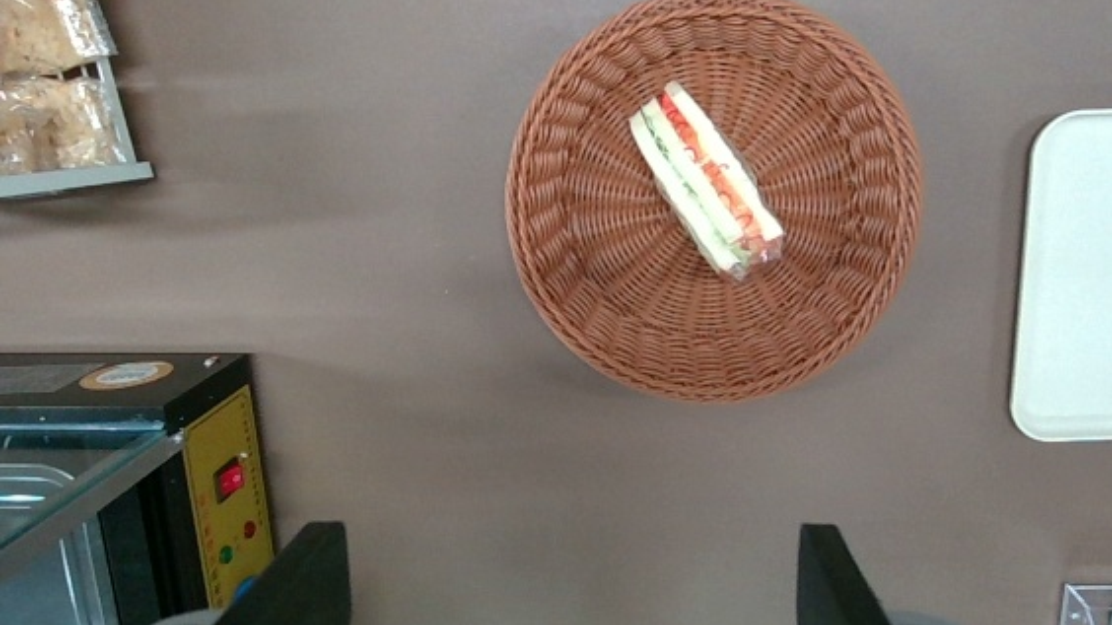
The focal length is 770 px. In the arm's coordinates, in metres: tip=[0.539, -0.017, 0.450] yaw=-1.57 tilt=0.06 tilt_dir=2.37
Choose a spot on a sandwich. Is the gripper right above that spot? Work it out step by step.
Sandwich: at (708, 184)
Going straight down, the gripper lands at: (642, 238)
Offset right in the image ≈ 0.046 m
Offset up in the image ≈ 0.048 m
Image right, in the arm's axes = (cos(yaw), sin(yaw)) = (cos(-1.57), sin(-1.57)) = (0.001, -1.000)
Image up, in the arm's axes = (-sin(yaw), cos(yaw)) = (1.000, 0.001)
Move = offset right * image right + offset up * image up = 0.046 * (0.001, -1.000) + 0.048 * (1.000, 0.001) = (0.048, -0.046) m
Target = tip + move = (0.539, -0.017) + (0.048, -0.046) = (0.587, -0.063) m
Distance to move = sqrt(0.048^2 + (-0.046)^2) = 0.066 m
Lined up (within 0.02 m)? 0.066 >= 0.02, so no
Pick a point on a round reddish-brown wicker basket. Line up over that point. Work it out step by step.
Round reddish-brown wicker basket: at (574, 267)
Going straight down, the gripper lands at: (642, 238)
Offset right in the image ≈ -0.052 m
Offset up in the image ≈ -0.022 m
Image right, in the arm's axes = (cos(yaw), sin(yaw)) = (cos(-1.57), sin(-1.57)) = (0.001, -1.000)
Image up, in the arm's axes = (-sin(yaw), cos(yaw)) = (1.000, 0.001)
Move = offset right * image right + offset up * image up = -0.052 * (0.001, -1.000) + (-0.022) * (1.000, 0.001) = (-0.022, 0.052) m
Target = tip + move = (0.539, -0.017) + (-0.022, 0.052) = (0.517, 0.035) m
Distance to move = sqrt((-0.022)^2 + 0.052^2) = 0.056 m
Lined up to begin with (within 0.02 m)? 0.056 >= 0.02, so no
